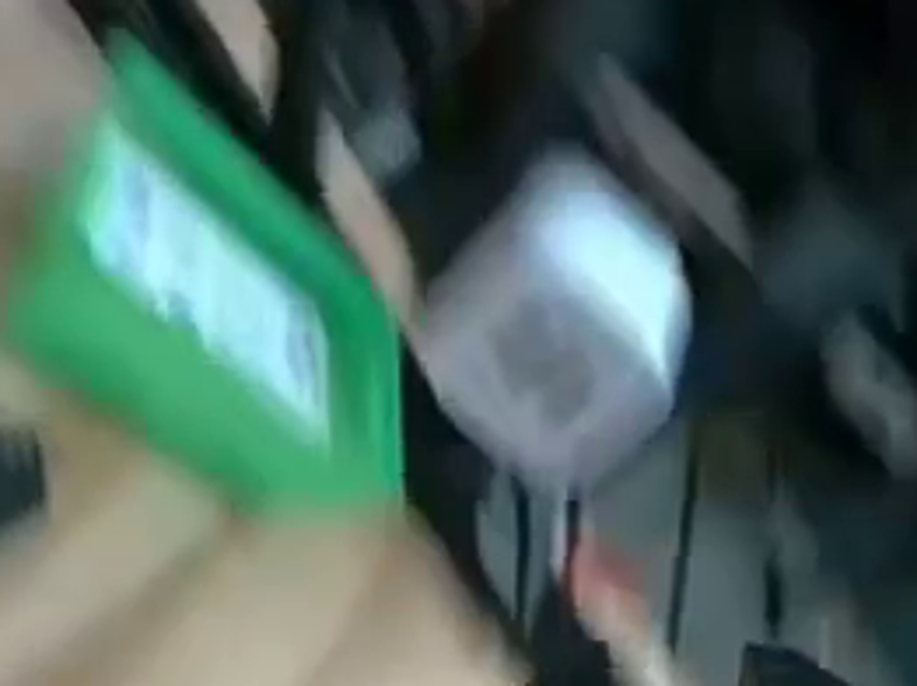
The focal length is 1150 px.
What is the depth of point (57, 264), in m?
0.339
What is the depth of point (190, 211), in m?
0.420
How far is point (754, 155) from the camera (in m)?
0.239
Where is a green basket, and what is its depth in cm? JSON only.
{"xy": [162, 250], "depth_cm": 39.3}
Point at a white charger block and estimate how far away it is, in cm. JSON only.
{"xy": [551, 323], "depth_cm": 17.4}
